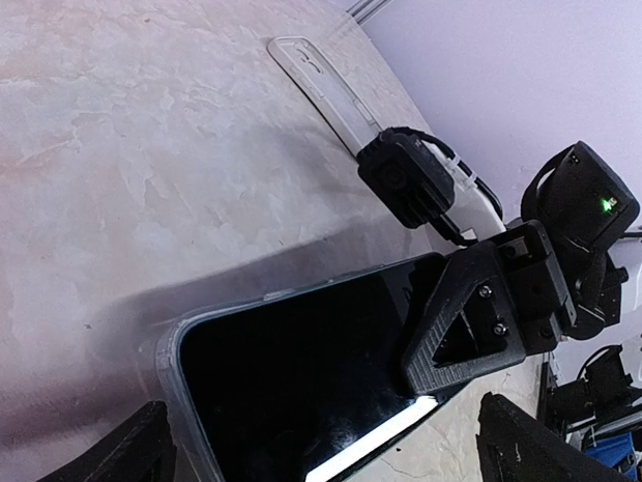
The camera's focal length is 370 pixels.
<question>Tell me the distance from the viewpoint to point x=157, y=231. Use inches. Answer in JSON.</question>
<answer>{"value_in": 5.3}</answer>
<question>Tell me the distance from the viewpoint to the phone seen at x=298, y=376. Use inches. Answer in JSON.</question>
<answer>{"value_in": 4.5}</answer>
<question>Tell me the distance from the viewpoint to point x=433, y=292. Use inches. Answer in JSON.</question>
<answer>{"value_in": 6.6}</answer>
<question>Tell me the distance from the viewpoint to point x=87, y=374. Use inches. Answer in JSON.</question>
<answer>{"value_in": 3.6}</answer>
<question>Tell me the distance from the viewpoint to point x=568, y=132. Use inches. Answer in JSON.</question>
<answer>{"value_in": 20.4}</answer>
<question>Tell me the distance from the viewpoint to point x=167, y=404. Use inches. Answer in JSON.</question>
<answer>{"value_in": 4.2}</answer>
